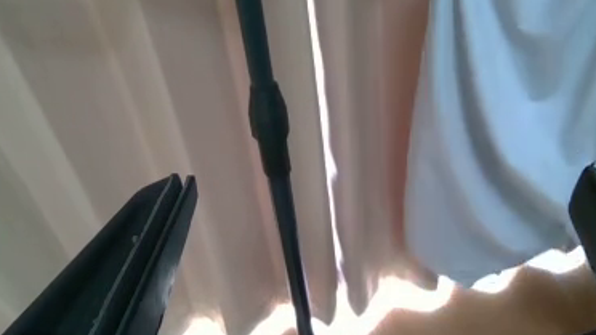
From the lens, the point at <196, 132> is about 84.2 centimetres away.
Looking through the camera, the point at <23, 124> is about 77.4 centimetres away.
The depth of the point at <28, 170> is 83.9 centimetres.
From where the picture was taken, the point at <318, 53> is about 76.6 centimetres away.
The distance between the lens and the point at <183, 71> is 77.6 centimetres.
